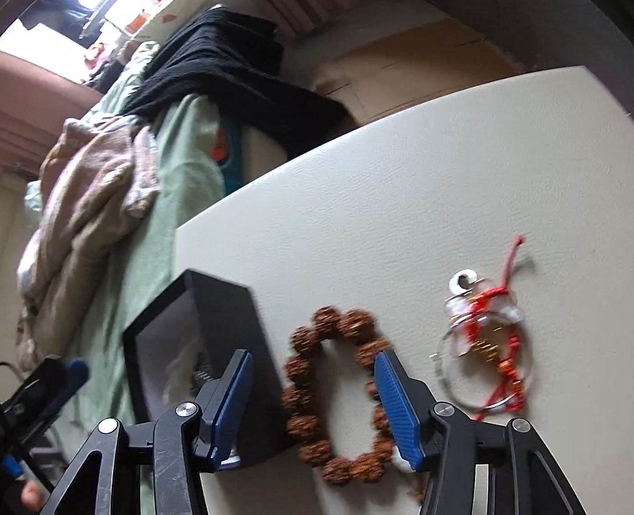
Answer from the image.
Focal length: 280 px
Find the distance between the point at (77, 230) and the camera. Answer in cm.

32.9 centimeters

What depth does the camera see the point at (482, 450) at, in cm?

5.7 centimeters

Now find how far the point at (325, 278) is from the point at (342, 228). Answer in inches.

1.3 inches

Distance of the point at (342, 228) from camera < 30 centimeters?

yes

